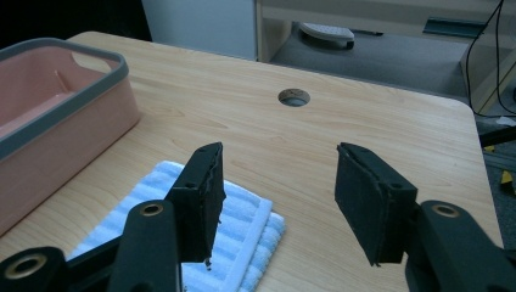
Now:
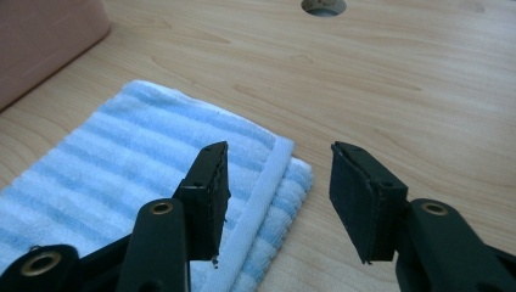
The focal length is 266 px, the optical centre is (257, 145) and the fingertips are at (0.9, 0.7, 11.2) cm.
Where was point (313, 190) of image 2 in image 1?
[286, 233]
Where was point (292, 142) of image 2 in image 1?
[271, 202]
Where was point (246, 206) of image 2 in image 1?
[242, 245]
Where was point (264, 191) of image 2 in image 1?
[254, 234]
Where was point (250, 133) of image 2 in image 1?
[243, 197]
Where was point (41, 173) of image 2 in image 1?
[108, 227]
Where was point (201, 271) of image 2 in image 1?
[214, 287]
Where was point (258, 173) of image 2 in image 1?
[249, 223]
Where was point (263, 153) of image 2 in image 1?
[252, 210]
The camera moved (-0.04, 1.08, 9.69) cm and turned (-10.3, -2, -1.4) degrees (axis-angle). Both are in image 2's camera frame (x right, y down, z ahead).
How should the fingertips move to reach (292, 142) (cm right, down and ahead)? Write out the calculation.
Match in image 1: (271, 202)
Lens distortion: small
With the camera's turn undone = (271, 202) rotated by (10.3, 2, 1.4) degrees = (279, 154)
Shift in x = 279 - 292 = -13 px
Pixels from centre = 279 - 257 = 22 px
Depth = (focal length × move right - pixels from centre × move ahead) / shift = (266 × (-0.04) - 22 × 9.69) / (-13) = (-10.64 - 213.18) / (-13) = -223.82 / (-13) = 17.2 cm
Right of the camera = (x - centre x) × depth / focal length = (292 - 257) × 17.2 / 266 = 2.3 cm
Down from the camera = (y - centre y) × depth / focal length = (142 - 145) × 17.2 / 266 = -0.2 cm
Offset = (right, down, depth) - fingertips = (2.3, -0.2, 17.2) - (0.9, 0.7, 11.2) = (1.4, -0.9, 6.0) cm
Between the fingers? no
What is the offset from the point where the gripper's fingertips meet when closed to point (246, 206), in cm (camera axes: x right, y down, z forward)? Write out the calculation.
Match in image 1: (242, 245)
Lens distortion: small
With the camera's turn undone = (242, 245) rotated by (10.3, 2, 1.4) degrees = (250, 193)
Shift in y = 193 - 206 = -13 px
Pixels from centre = 193 - 145 = 48 px
Depth = (focal length × move down - pixels from centre × move ahead) / shift = (266 × 1.08 - 48 × 9.69) / (-13) = (287.28 - 465.12) / (-13) = -177.84 / (-13) = 13.7 cm
Right of the camera = (x - centre x) × depth / focal length = (246 - 257) × 13.7 / 266 = -0.6 cm
Down from the camera = (y - centre y) × depth / focal length = (206 - 145) × 13.7 / 266 = 3.1 cm
Offset = (right, down, depth) - fingertips = (-0.6, 3.1, 13.7) - (0.9, 0.7, 11.2) = (-1.5, 2.4, 2.5) cm
Between the fingers? no
